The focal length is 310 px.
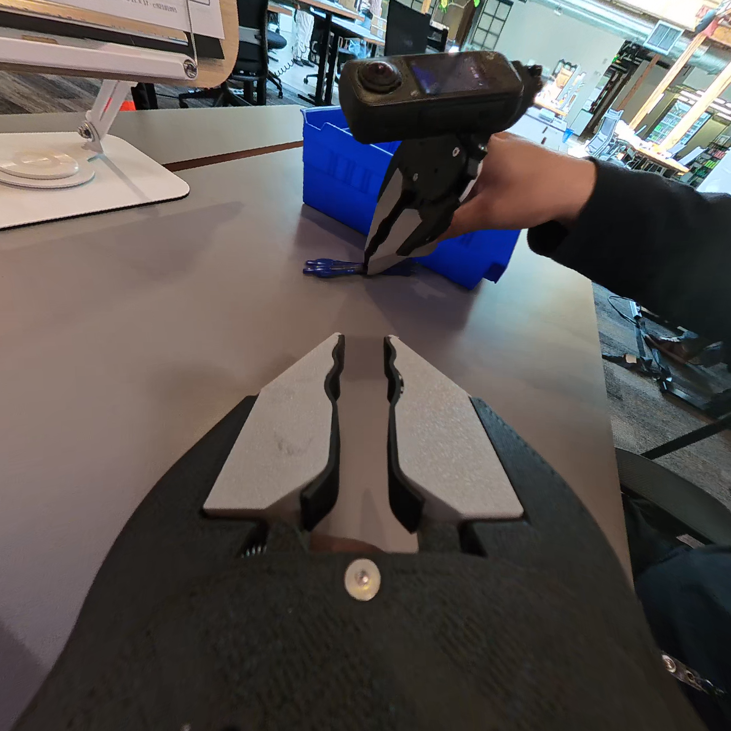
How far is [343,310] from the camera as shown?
12.11 inches

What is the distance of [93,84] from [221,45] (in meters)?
3.380

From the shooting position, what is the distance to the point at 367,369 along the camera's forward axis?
26.5 cm

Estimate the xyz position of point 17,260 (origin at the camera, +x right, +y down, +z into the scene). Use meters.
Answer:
(-0.267, -0.080, 0.235)

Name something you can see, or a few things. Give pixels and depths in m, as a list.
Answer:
- tabletop (166, 324): 0.237 m

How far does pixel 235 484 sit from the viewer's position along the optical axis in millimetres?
68

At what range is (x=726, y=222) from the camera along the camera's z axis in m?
0.241

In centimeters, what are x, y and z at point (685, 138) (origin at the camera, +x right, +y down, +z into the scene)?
(494.3, -351.0, 473.2)

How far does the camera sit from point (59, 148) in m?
0.334

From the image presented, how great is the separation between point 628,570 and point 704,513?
438mm

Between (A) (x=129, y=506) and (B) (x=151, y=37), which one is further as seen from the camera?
(B) (x=151, y=37)

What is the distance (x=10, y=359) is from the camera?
0.188 m

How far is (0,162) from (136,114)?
258mm

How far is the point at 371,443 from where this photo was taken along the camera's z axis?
22.2 cm

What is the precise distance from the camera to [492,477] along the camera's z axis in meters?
0.071

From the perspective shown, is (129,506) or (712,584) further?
(712,584)

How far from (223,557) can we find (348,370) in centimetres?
20.6

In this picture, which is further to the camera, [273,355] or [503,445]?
[273,355]
